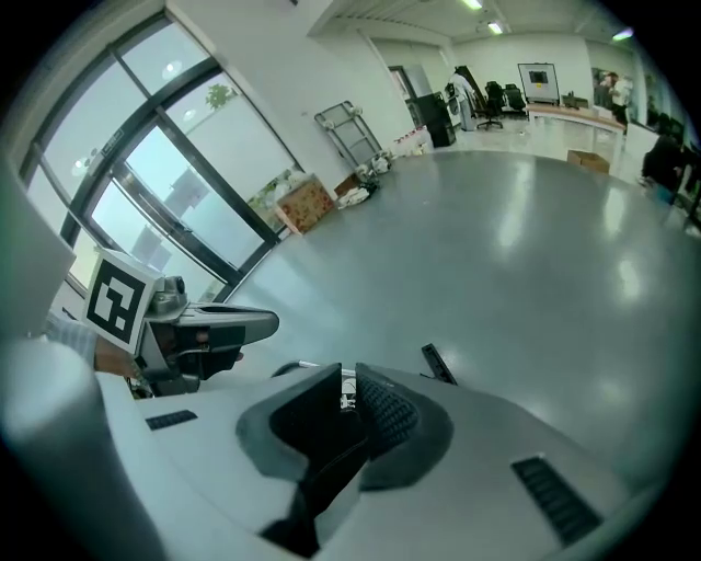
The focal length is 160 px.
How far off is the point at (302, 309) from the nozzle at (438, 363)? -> Roughly 85.7 cm in a straight line.
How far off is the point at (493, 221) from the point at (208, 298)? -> Roughly 305.9 cm in a straight line.
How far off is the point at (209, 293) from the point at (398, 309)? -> Roughly 242.7 cm in a straight line.
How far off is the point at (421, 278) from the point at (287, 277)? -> Roughly 114.8 cm in a straight line.
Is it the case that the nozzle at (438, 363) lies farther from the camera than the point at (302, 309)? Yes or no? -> No
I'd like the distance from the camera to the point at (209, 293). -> About 188.9 cm from the camera.
